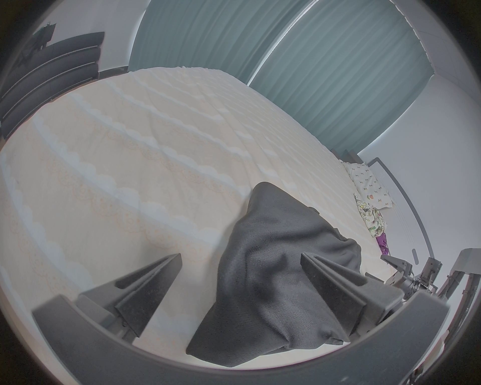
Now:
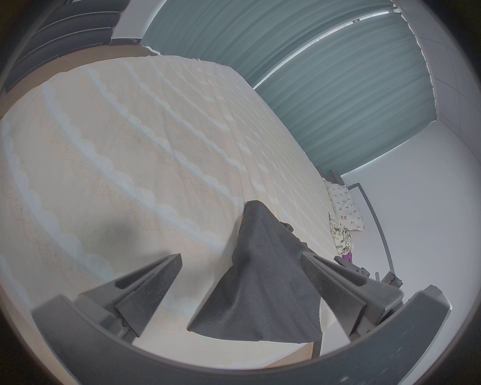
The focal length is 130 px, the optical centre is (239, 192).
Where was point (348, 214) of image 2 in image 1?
[374, 193]
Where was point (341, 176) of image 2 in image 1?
[358, 154]
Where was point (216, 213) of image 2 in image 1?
[217, 206]
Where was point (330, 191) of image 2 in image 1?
[350, 171]
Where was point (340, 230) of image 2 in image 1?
[369, 210]
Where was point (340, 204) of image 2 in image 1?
[364, 183]
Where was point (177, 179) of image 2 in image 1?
[165, 174]
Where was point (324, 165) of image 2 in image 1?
[338, 146]
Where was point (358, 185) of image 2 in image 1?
[377, 160]
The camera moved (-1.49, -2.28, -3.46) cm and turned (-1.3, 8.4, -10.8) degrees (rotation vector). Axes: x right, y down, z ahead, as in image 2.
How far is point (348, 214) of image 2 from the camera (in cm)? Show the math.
Same point in image 1: (374, 193)
Lens distortion: too large to triangulate
Estimated depth ≈ 116.3 cm
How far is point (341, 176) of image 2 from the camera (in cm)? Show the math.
Same point in image 1: (358, 154)
Lens distortion: too large to triangulate
Estimated depth ≈ 173.5 cm
